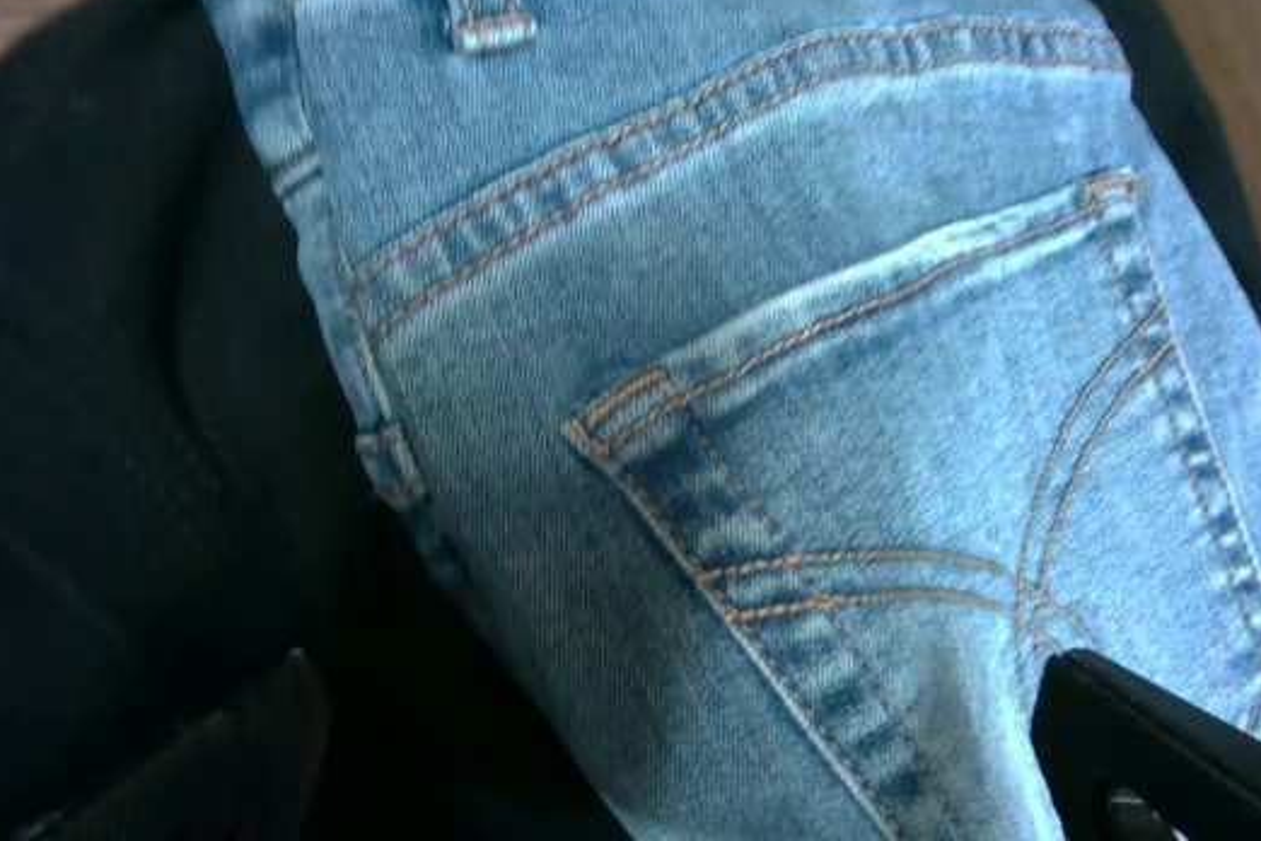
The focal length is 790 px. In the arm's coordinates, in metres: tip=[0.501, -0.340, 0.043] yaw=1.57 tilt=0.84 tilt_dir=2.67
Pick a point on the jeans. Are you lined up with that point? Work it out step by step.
Jeans: at (834, 438)
Going straight down, the gripper lands at: (605, 680)
Gap right in the image ≈ 0.035 m
Gap up in the image ≈ 0.039 m
Image right, in the arm's axes = (cos(yaw), sin(yaw)) = (cos(1.57), sin(1.57)) = (0.001, 1.000)
Image up, in the arm's axes = (-sin(yaw), cos(yaw)) = (-1.000, 0.001)
Move = gap right × image right + gap up × image up = 0.035 × (0.001, 1.000) + 0.039 × (-1.000, 0.001) = (-0.039, 0.035) m
Target = tip + move = (0.501, -0.340) + (-0.039, 0.035) = (0.462, -0.305) m
Length of the move = √((-0.039)² + 0.035²) = 0.052 m
Lined up (within 0.02 m)? 0.052 ≥ 0.02, so no
